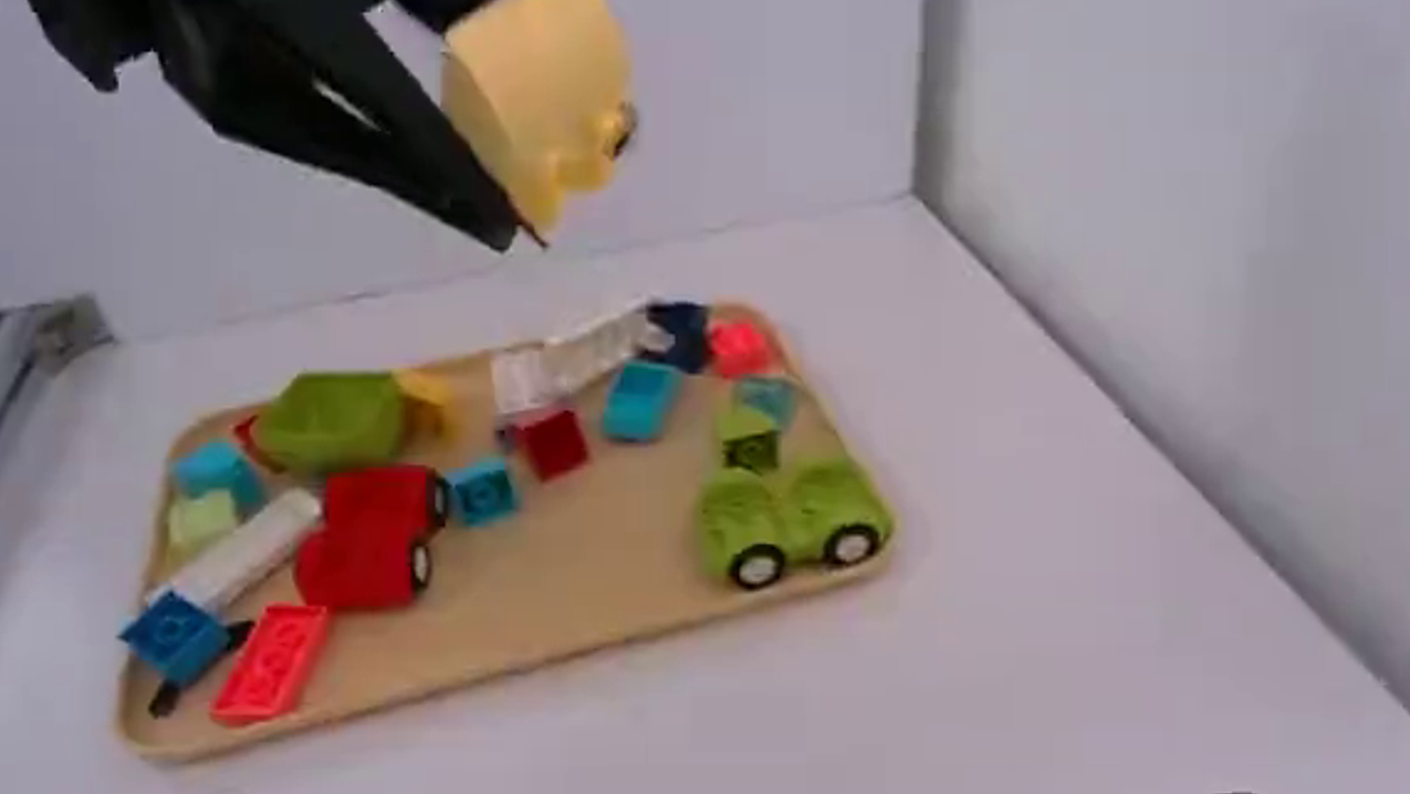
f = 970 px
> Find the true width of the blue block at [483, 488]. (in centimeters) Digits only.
3.1
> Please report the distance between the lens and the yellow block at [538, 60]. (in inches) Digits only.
6.9
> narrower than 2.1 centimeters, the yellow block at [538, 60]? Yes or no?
no
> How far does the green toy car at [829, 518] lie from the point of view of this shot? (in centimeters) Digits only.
48.0
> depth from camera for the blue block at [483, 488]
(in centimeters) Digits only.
52.1
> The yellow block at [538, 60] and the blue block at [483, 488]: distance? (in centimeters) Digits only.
36.6
